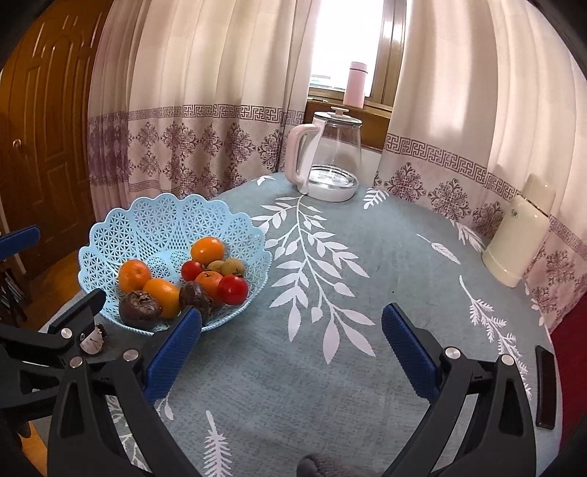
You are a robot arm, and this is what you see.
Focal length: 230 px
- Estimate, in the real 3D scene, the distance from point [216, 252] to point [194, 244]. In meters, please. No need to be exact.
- 0.03 m
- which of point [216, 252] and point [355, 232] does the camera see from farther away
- point [355, 232]
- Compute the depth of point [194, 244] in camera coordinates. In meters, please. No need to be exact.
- 0.26 m
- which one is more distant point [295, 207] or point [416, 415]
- point [295, 207]
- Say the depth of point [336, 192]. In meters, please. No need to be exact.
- 0.49 m
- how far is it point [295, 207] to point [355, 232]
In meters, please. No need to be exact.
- 0.12 m
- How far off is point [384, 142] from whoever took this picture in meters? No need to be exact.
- 0.59 m
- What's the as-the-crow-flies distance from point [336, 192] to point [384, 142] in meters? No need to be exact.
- 0.28 m
